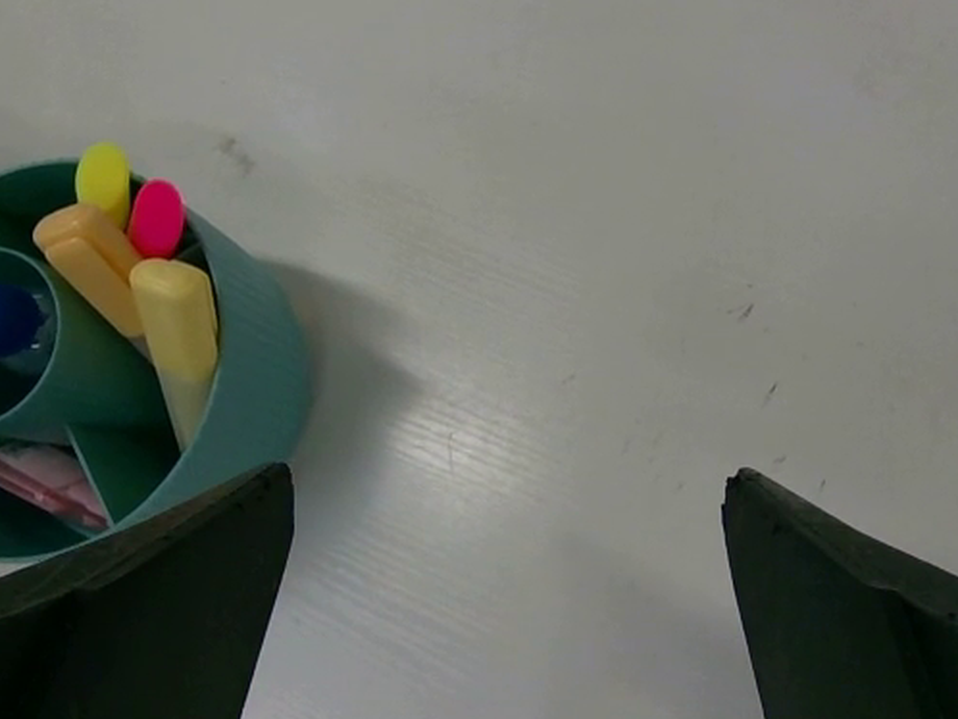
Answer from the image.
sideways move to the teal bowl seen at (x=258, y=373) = 0.100 metres to the left
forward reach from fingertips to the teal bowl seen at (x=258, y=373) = 0.106 metres
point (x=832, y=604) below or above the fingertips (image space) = below
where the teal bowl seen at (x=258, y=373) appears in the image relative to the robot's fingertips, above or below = above
